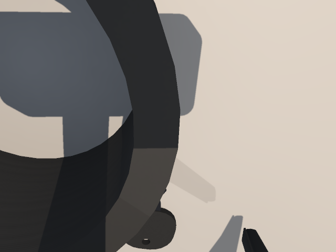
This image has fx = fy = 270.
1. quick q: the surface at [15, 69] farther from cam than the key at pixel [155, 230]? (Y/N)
N
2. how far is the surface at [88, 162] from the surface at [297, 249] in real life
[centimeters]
11.6 cm
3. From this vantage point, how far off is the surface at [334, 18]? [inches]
3.5 in
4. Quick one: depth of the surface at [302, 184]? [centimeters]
12.0 cm
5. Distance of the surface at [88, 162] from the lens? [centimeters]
9.7 cm
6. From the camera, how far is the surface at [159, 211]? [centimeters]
11.9 cm
